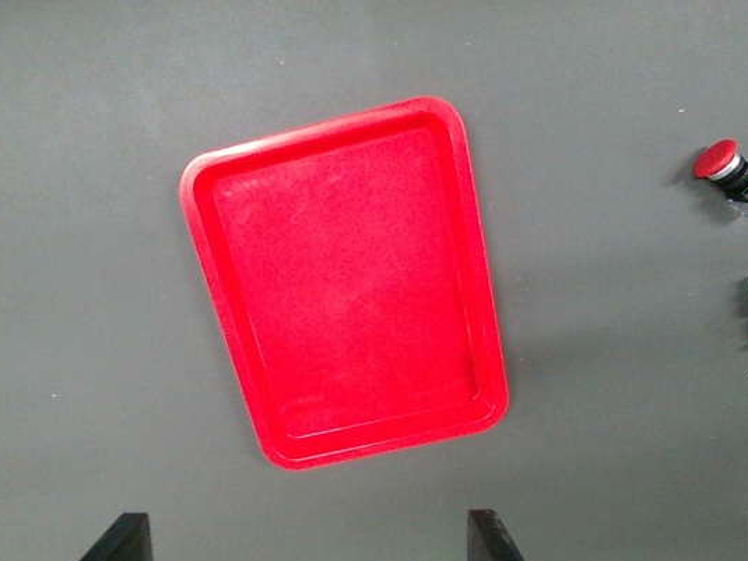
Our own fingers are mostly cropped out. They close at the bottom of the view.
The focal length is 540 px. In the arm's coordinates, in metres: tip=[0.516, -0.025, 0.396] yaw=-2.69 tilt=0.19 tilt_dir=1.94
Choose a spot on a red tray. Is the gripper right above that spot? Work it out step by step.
Red tray: at (350, 280)
Where the gripper would land: (340, 293)
Error right in the image ≈ 0.010 m
Error up in the image ≈ 0.013 m
Image right, in the arm's axes = (cos(yaw), sin(yaw)) = (cos(-2.69), sin(-2.69)) = (-0.900, -0.436)
Image up, in the arm's axes = (-sin(yaw), cos(yaw)) = (0.436, -0.900)
Move = error right * image right + error up * image up = 0.010 * (-0.900, -0.436) + 0.013 * (0.436, -0.900) = (-0.003, -0.016) m
Target = tip + move = (0.516, -0.025) + (-0.003, -0.016) = (0.513, -0.041) m
Length of the move = sqrt((-0.003)^2 + (-0.016)^2) = 0.016 m
Lined up (within 0.02 m)? 0.016 < 0.02, so yes
